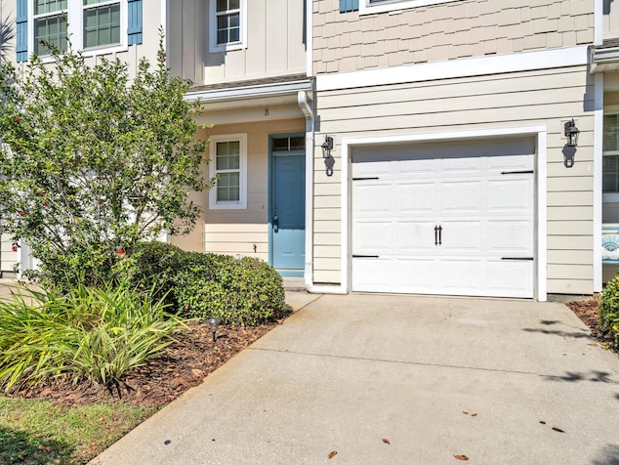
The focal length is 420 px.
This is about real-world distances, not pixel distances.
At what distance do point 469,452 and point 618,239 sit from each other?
15.9 ft

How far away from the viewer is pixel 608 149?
6085mm

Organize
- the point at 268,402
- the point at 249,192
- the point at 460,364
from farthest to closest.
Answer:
1. the point at 249,192
2. the point at 460,364
3. the point at 268,402

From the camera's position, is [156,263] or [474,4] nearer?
[156,263]

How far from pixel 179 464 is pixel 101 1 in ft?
27.3

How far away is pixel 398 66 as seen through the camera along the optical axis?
6.08 metres

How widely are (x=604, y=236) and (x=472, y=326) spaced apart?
2.67 meters

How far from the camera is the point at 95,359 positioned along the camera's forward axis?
305cm

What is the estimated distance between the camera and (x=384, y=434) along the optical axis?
8.17 ft

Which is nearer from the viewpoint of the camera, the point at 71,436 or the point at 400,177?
the point at 71,436

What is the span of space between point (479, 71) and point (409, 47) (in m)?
1.05

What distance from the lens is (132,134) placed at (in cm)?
410

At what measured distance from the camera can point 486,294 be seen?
19.3 ft

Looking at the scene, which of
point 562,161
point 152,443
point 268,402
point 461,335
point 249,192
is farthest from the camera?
point 249,192

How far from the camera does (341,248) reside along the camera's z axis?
6.32 m

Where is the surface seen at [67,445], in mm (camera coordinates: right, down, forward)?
(-1347, 1189, 2335)

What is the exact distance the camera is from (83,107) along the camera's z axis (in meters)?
4.16

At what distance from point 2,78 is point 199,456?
4.09 metres

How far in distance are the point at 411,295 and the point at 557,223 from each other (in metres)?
2.14

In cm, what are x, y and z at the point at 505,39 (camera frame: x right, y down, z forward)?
(264, -260, 566)

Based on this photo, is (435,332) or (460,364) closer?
(460,364)

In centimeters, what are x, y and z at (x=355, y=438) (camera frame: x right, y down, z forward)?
(27, 120, 245)

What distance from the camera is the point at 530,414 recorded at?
8.82 ft
